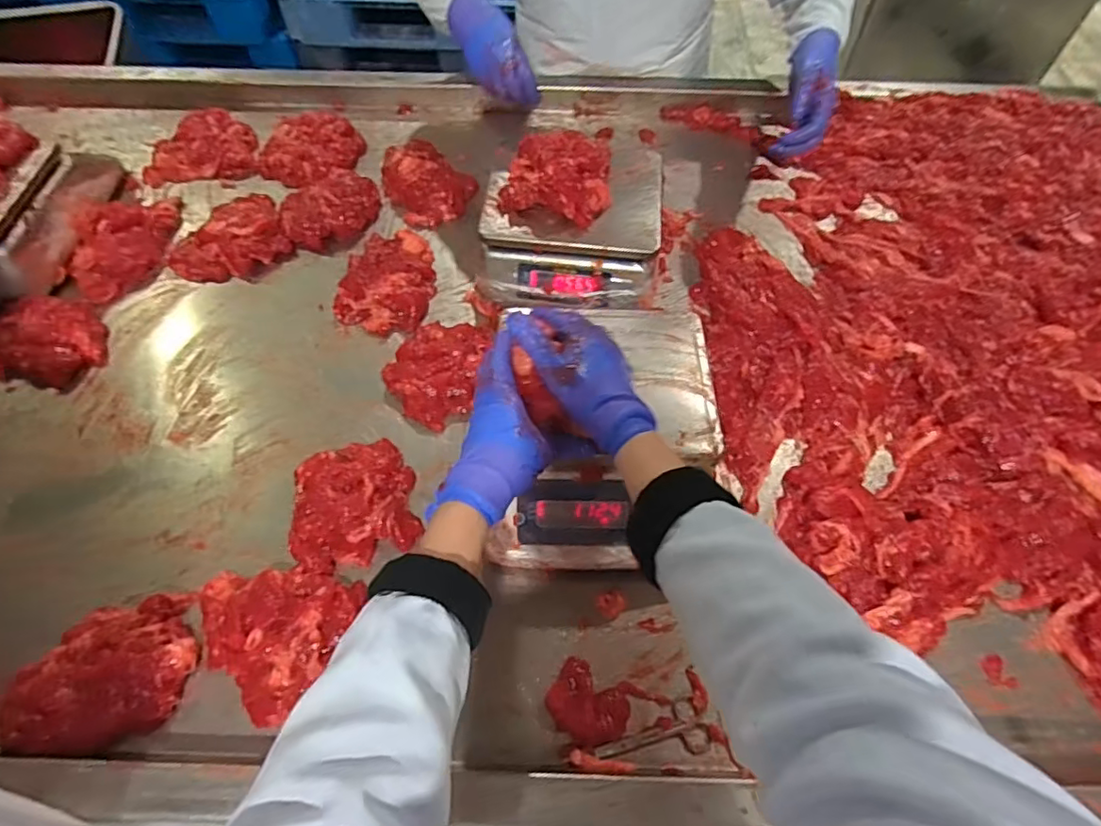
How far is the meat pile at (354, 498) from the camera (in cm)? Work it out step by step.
Edges: (356, 443), (356, 566)
True span: about 13.3 cm
Span in pixels = 566 - 443 = 123 px
Focal length: about 590 px
Distance = focal length * true span / span in pixels = 590 * 13.3 / 123 = 63.8 cm
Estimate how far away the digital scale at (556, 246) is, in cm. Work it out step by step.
Edges: (478, 227), (660, 227)
True span: about 24.4 cm
Span in pixels = 660 - 478 = 182 px
Distance = focal length * true span / span in pixels = 590 * 24.4 / 182 = 79.1 cm
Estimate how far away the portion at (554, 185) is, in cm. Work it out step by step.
Edges: (498, 191), (609, 191)
True span: about 13.8 cm
Span in pixels = 609 - 498 = 111 px
Distance = focal length * true span / span in pixels = 590 * 13.8 / 111 = 73.4 cm
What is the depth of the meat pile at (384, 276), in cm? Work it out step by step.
Edges: (375, 233), (376, 336)
True span: about 14.2 cm
Span in pixels = sqrt((376 - 375)^2 + (336 - 233)^2) = 103 px
Distance = focal length * true span / span in pixels = 590 * 14.2 / 103 = 81.3 cm
